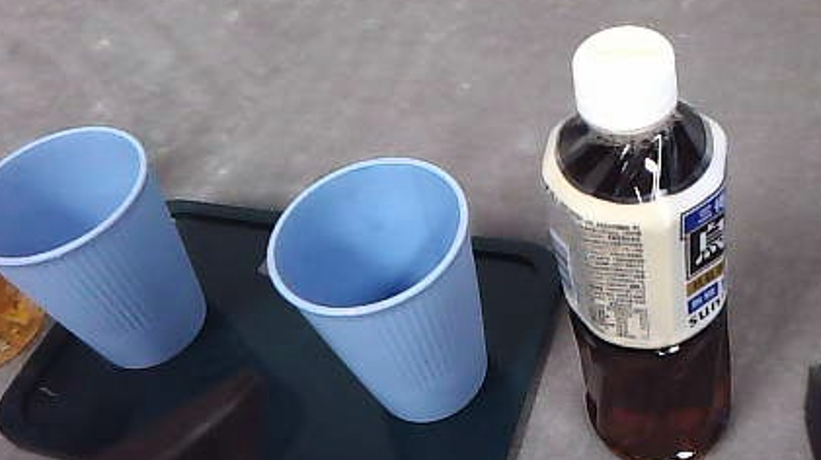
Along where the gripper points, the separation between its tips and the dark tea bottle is 15 centimeters.
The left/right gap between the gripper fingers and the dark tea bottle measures 4 centimeters to the right.
